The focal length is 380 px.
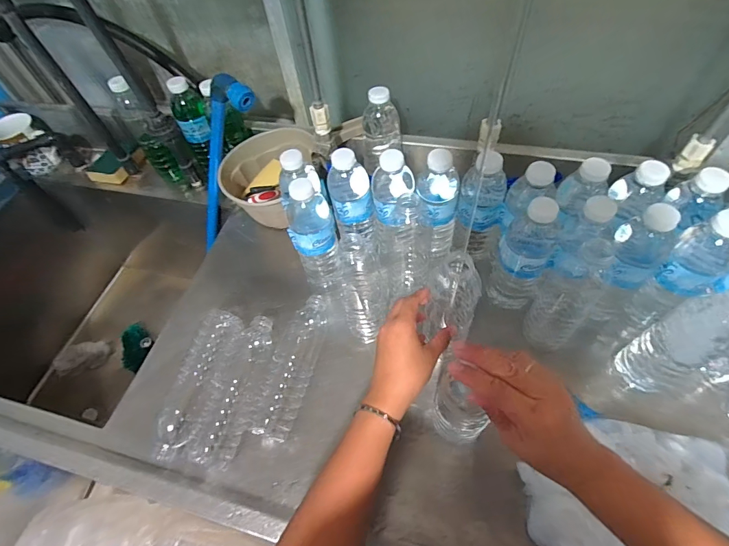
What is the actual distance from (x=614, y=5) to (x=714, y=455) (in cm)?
63.4

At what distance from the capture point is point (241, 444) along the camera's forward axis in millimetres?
511

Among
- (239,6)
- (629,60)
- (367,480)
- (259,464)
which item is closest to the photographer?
(367,480)

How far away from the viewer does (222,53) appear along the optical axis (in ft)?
2.560

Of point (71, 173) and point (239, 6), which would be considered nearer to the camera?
point (239, 6)

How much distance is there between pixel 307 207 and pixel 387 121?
20.8 centimetres

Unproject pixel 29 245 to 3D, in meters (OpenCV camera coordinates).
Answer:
(-0.849, -0.069, 0.974)

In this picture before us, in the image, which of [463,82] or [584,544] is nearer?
[584,544]

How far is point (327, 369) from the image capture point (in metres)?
0.568

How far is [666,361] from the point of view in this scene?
433mm

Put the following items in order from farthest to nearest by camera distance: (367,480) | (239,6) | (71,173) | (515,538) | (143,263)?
(143,263), (71,173), (239,6), (515,538), (367,480)

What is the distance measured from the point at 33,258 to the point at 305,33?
0.894 meters

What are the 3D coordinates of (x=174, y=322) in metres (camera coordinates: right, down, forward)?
(-0.312, 0.081, 0.631)

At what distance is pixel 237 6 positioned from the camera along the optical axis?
0.695 m

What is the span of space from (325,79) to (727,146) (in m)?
0.649

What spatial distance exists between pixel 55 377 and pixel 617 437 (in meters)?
1.192

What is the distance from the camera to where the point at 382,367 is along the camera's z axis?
1.386 ft

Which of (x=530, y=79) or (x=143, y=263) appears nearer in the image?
(x=530, y=79)

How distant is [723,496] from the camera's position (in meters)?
0.405

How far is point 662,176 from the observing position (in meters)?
0.438

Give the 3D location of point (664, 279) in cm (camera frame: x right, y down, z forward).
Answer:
(36.3, 0.8, 46.6)

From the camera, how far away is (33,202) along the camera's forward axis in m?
0.942

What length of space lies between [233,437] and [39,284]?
0.855 m
